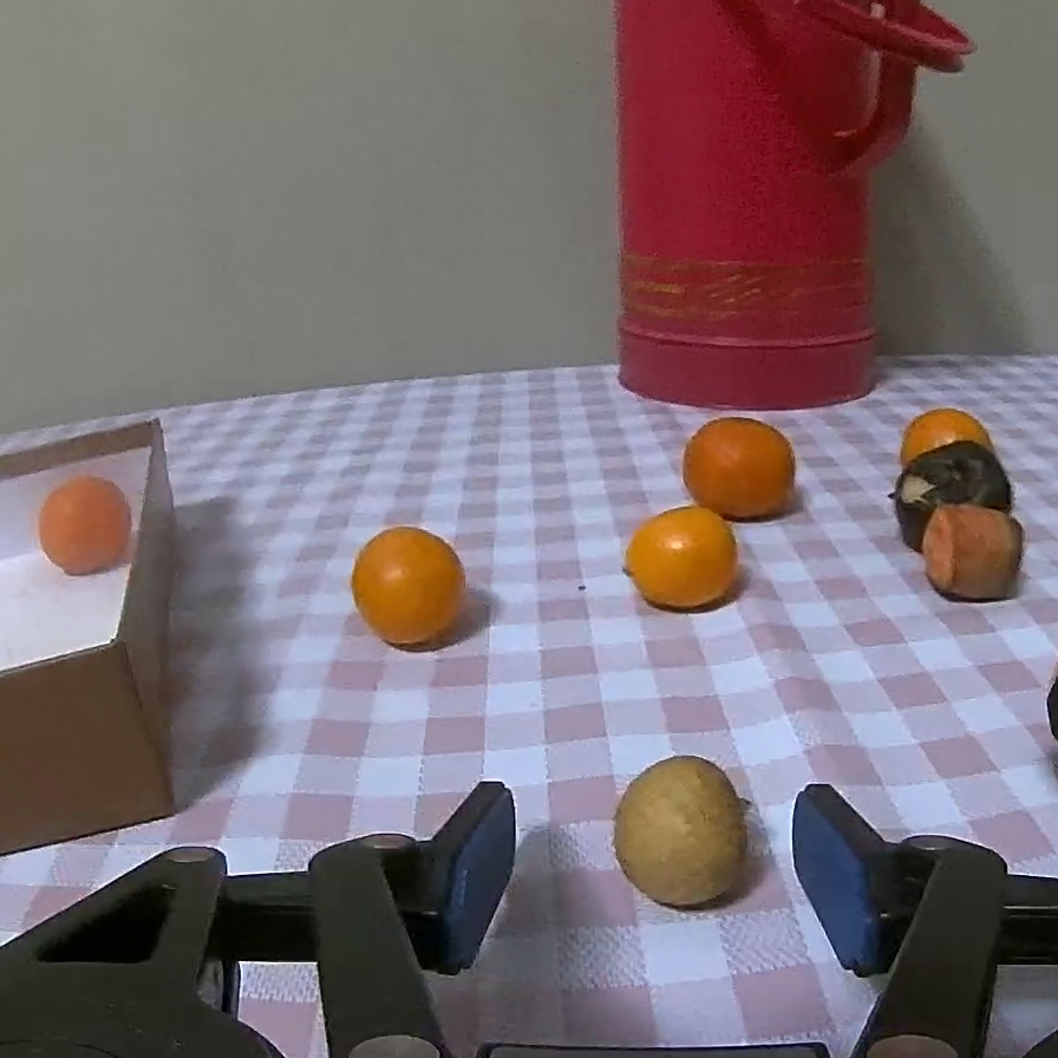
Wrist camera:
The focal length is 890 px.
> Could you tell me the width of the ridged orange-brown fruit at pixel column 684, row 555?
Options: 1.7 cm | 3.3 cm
3.3 cm
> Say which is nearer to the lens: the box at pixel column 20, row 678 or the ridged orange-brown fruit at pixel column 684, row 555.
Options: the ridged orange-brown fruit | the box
the box
